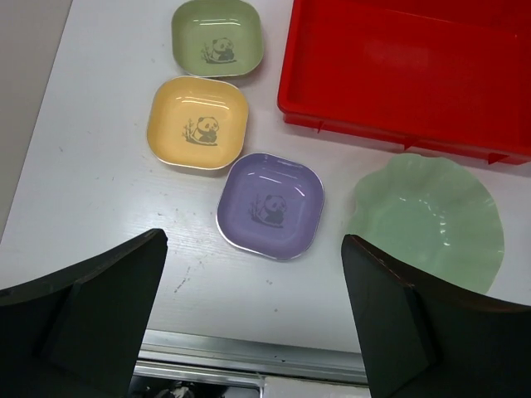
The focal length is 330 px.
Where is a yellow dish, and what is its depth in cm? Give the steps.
Location: (197, 119)
Edge pixels: (150, 115), (244, 130)
Size in pixels = √((244 − 150)² + (130 − 115)²) = 95 px
True size ≈ 14.3 cm
Depth = focal length × true size / size in pixels = 330 × 14.3 / 95 = 49.7 cm
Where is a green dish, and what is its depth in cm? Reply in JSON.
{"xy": [425, 211], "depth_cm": 51.6}
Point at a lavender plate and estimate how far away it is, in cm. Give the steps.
Location: (270, 207)
Edge pixels: (223, 191), (317, 221)
Size in pixels = √((317 − 223)² + (221 − 191)²) = 99 px
True size ≈ 14.5 cm
Depth = focal length × true size / size in pixels = 330 × 14.5 / 99 = 48.3 cm
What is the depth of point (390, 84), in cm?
55.6
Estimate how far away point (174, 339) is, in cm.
45.3
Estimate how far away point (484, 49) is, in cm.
58.4
